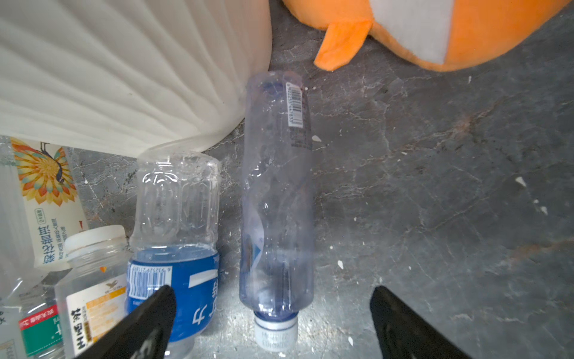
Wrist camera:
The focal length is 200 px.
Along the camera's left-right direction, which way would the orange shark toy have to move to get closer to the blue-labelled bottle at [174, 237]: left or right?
left
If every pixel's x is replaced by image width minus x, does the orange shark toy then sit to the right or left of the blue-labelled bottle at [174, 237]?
left
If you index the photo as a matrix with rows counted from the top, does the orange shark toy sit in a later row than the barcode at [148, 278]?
no
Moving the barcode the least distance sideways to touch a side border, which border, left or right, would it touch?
left
